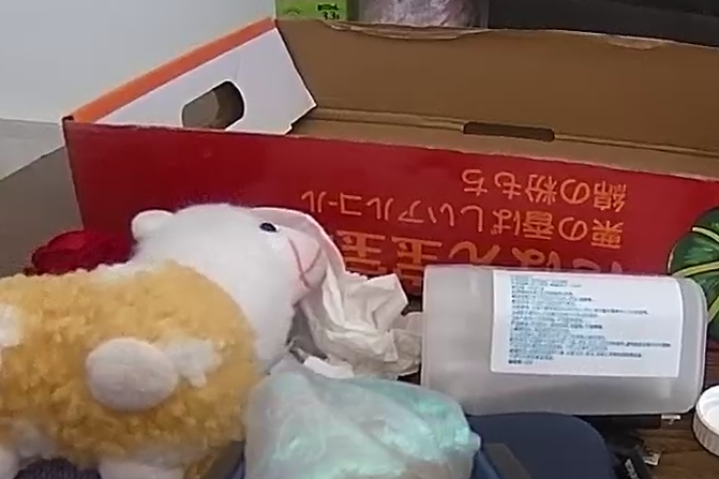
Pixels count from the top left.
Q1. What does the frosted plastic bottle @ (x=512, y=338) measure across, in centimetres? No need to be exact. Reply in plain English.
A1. Roughly 4 cm.

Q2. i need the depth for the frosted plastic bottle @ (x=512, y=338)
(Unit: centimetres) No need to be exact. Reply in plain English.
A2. Its depth is about 22 cm.

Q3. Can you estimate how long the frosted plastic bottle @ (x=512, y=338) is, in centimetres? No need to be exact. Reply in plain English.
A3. Maybe 8 cm.

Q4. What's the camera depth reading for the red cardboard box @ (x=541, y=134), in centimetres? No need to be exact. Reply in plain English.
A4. 50 cm from the camera.

